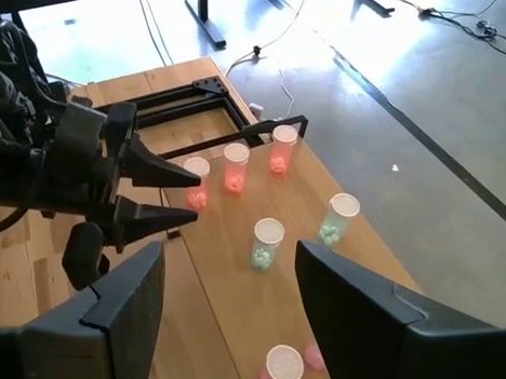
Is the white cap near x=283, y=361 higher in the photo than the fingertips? No
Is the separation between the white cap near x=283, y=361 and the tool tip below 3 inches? No
